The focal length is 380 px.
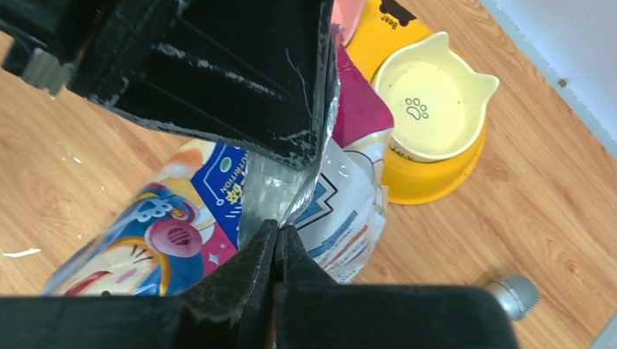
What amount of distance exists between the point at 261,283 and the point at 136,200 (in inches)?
8.06

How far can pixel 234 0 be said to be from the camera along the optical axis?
9.0cm

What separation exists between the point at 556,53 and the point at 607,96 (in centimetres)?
8.5

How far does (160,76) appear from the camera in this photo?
96 mm

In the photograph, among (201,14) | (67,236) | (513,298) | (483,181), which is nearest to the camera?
(201,14)

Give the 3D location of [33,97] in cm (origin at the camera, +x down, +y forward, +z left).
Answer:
(-8.0, 37.7, 28.6)

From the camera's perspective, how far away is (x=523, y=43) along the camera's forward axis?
1.708ft

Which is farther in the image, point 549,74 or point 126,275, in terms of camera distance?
point 549,74

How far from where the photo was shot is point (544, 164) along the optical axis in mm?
491

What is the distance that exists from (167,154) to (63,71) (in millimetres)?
336

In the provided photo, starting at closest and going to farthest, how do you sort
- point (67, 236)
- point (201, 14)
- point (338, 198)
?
point (201, 14), point (338, 198), point (67, 236)

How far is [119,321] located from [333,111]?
0.358ft

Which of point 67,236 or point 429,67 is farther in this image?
point 429,67

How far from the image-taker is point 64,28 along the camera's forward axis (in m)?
0.072

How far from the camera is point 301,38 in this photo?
0.105 m

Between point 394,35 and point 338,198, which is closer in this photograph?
point 338,198

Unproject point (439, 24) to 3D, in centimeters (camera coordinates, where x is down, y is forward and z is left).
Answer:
(-18.8, 48.1, -16.4)

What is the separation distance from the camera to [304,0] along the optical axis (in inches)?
3.81

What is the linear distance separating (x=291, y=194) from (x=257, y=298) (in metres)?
0.068

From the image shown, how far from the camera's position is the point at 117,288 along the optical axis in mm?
189

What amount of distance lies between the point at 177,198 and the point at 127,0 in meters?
0.198

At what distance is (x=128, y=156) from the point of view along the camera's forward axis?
390 mm

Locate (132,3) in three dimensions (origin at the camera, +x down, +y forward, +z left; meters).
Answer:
(-0.034, 0.074, 0.035)
